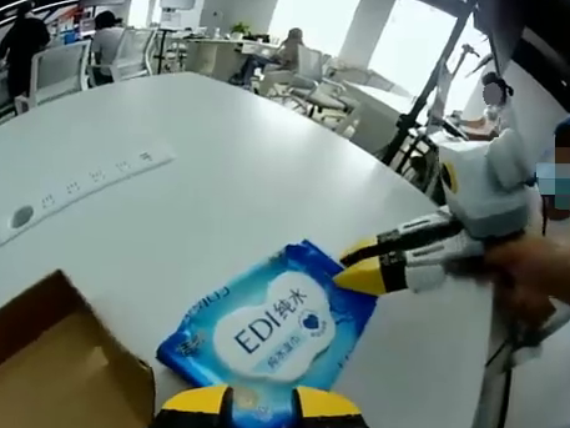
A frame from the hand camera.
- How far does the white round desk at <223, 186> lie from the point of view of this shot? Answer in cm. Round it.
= 37
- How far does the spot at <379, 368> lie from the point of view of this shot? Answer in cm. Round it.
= 22
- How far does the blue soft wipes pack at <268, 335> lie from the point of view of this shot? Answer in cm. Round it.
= 18
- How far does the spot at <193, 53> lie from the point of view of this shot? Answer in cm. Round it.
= 326
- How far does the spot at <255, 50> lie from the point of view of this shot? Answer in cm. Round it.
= 313
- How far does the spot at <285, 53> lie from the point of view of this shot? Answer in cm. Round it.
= 255
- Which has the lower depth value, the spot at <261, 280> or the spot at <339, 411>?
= spot at <339, 411>
